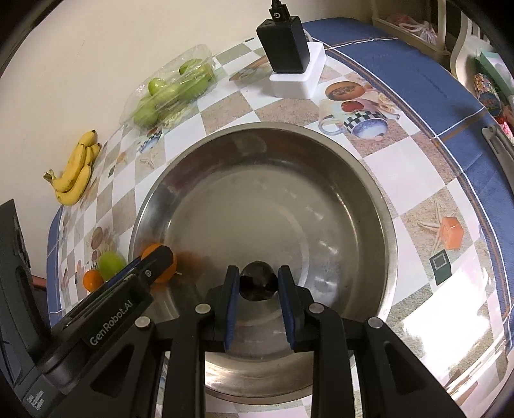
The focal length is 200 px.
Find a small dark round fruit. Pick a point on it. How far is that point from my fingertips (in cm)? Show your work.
Where the fingertips would meet: pixel (257, 275), depth: about 12.9 cm
Small dark round fruit: pixel (259, 278), depth: about 12.2 cm
Ahead = object depth - fingertip depth = 12.2 - 12.9 = -0.7 cm
Right of the fingertips: about 0.1 cm
Down from the fingertips: about 0.0 cm
Total distance = sqrt(ahead^2 + right^2 + down^2) = sqrt((-0.7)^2 + 0.1^2 + 0.0^2) = 0.7 cm
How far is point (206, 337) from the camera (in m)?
0.065
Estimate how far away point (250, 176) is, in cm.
18.7
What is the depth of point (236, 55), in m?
0.282
